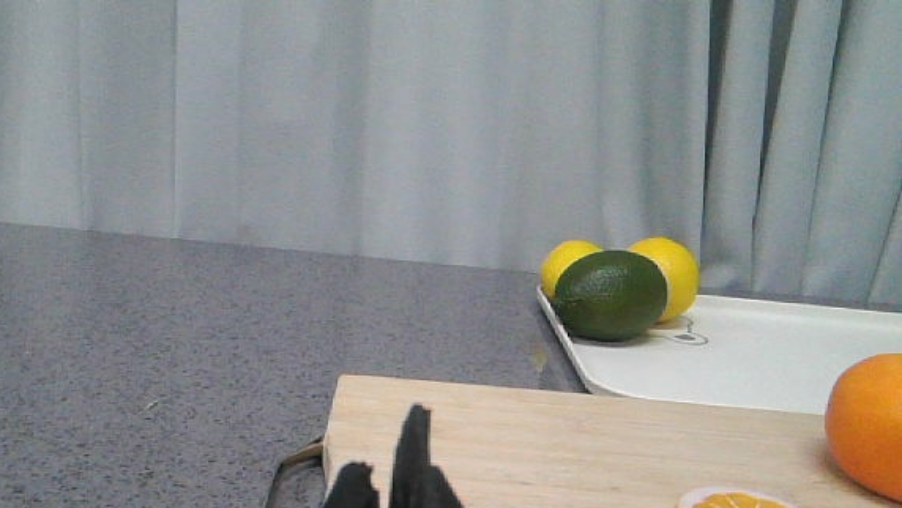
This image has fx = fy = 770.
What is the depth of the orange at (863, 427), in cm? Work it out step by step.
Actual span ≈ 5.7 cm
Edge pixels: (863, 360), (863, 485)
Span in the image = 485 - 360 = 125 px
Distance = focal length · actual span / span in the image = 770 · 5.7 / 125 = 35.1 cm
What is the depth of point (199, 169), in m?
0.76
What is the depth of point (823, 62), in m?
0.72
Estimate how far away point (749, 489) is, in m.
0.33
